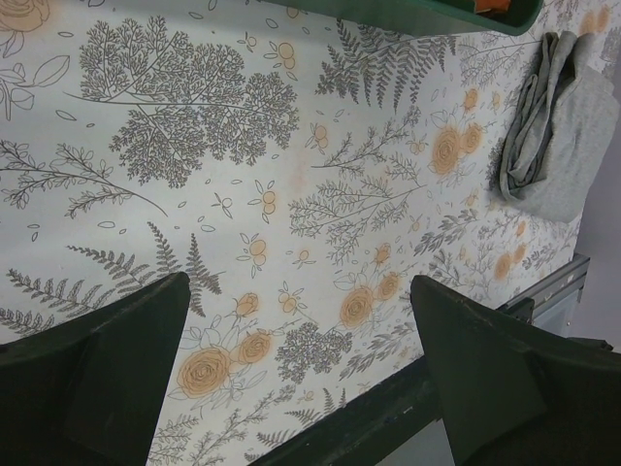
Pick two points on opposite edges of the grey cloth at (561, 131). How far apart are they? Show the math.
Actual size: about 19.9 cm
Edge pixels: (535, 214), (592, 34)
Apparent size = sqrt((592 - 535)^2 + (214 - 34)^2) = 189 px
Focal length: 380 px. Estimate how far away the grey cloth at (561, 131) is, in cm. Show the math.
Distance from the camera = focal length * actual size / apparent size = 380 * 19.9 / 189 = 40.0 cm
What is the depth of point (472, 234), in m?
0.433
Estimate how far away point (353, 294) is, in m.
0.346
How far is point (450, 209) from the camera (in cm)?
39.6
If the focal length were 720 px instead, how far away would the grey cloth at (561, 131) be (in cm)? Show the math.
Distance from the camera = focal length * actual size / apparent size = 720 * 19.9 / 189 = 75.8 cm
